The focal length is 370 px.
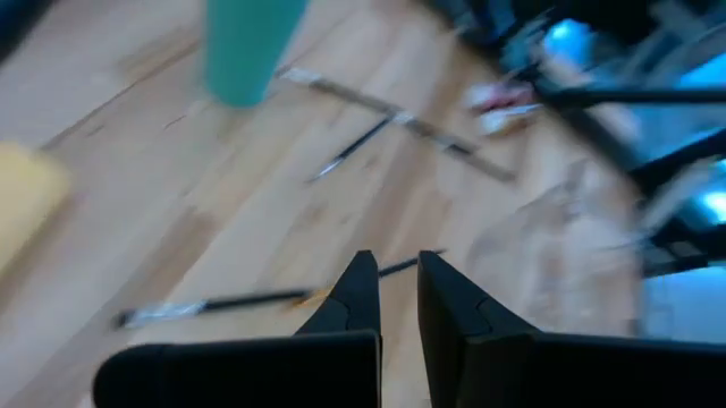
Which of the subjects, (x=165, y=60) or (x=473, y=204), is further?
(x=473, y=204)

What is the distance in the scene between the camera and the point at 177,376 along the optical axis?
38 mm

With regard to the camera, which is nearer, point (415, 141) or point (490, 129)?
point (415, 141)

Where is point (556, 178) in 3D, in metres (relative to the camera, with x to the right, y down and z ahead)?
(0.278, -0.042, 0.532)

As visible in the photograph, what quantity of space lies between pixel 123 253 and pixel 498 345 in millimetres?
272

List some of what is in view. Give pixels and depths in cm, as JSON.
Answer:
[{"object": "brush", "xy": [210, 305], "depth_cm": 25.9}]

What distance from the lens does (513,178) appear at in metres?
0.485

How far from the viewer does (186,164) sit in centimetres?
29.4

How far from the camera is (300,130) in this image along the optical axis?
1.175 ft

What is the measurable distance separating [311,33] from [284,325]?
32.1 cm

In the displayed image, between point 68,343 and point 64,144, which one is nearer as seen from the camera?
point 68,343

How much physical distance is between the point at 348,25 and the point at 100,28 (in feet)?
0.860

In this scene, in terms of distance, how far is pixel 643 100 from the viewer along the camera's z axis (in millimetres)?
531

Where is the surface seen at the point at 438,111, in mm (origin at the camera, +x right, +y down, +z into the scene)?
(93, -122, 467)

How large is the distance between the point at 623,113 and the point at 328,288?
2.334 feet

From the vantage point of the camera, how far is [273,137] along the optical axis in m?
0.341

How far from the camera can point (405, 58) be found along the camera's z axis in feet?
1.576

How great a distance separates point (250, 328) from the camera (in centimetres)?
26.8
